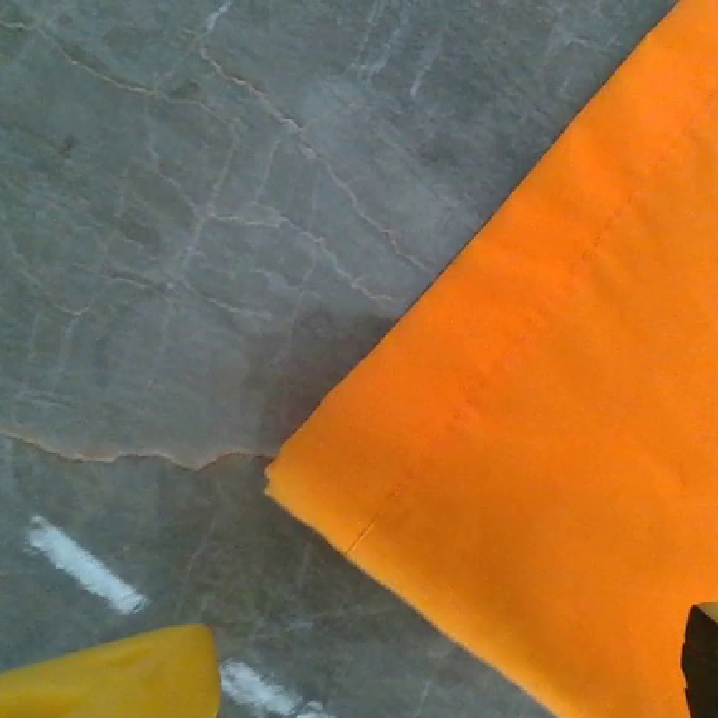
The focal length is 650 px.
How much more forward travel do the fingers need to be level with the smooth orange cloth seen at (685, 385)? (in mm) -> 58 millimetres
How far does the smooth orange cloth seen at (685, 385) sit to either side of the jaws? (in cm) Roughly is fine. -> 5 centimetres to the right
